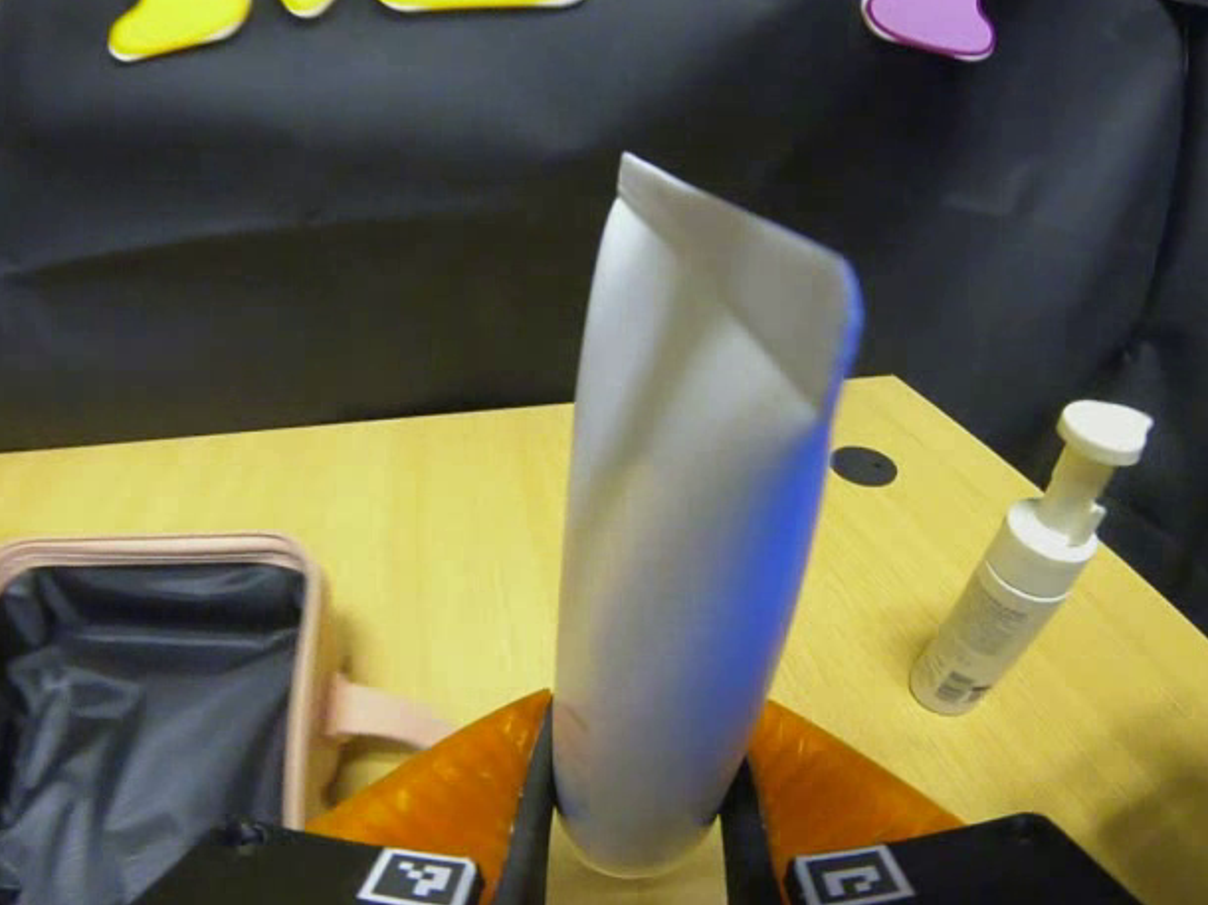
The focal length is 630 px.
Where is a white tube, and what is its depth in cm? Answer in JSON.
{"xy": [684, 517], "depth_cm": 7.5}
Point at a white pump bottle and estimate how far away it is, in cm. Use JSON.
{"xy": [1020, 575], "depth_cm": 20.7}
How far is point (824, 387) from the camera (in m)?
0.07
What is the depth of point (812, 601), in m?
0.33
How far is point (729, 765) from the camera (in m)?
0.10
